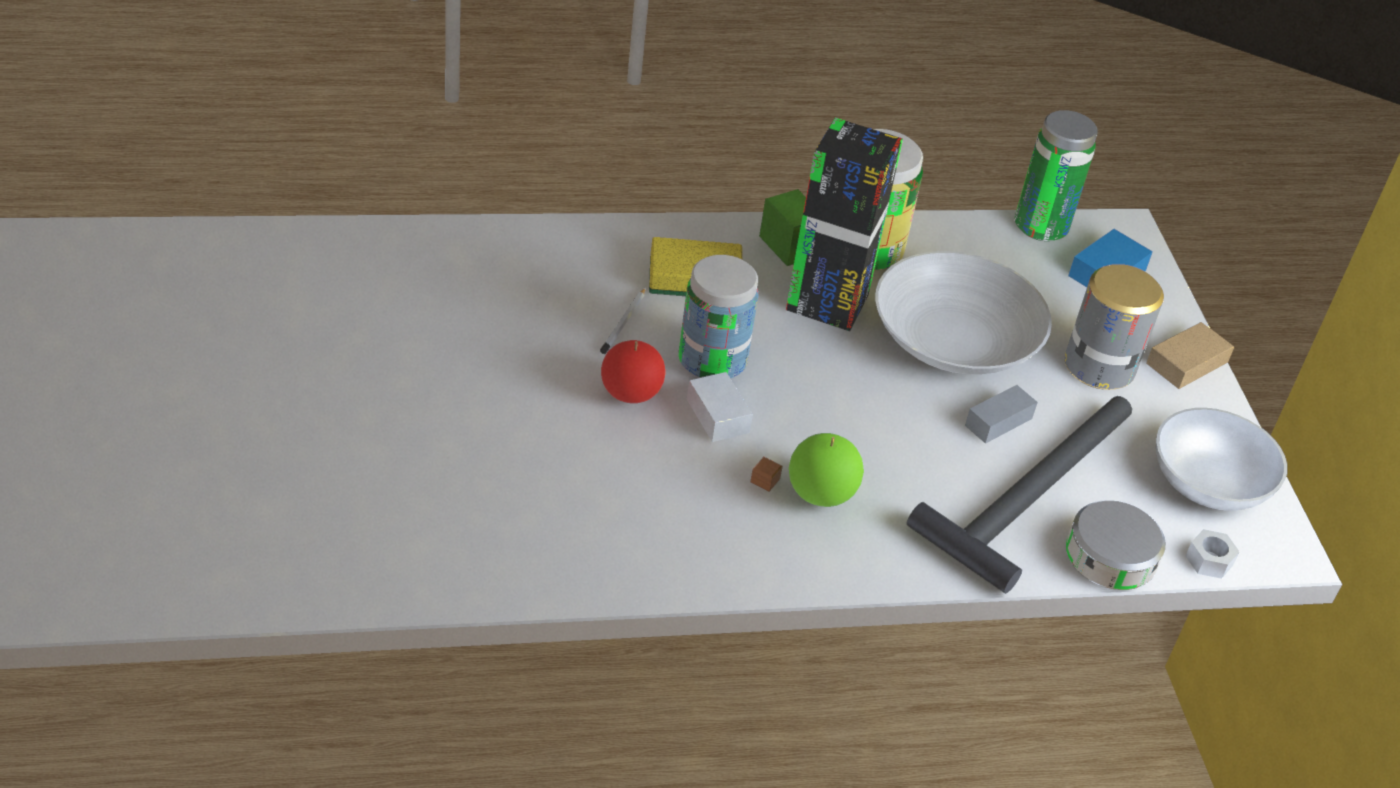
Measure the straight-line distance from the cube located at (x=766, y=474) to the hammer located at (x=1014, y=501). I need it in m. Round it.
0.2
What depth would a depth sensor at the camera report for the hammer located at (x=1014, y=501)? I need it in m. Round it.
1.7
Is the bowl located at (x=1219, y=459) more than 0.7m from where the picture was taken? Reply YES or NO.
YES.
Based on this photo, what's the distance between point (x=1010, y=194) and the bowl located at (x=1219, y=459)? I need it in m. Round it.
1.9
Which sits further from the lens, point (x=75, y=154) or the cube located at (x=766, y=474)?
point (x=75, y=154)
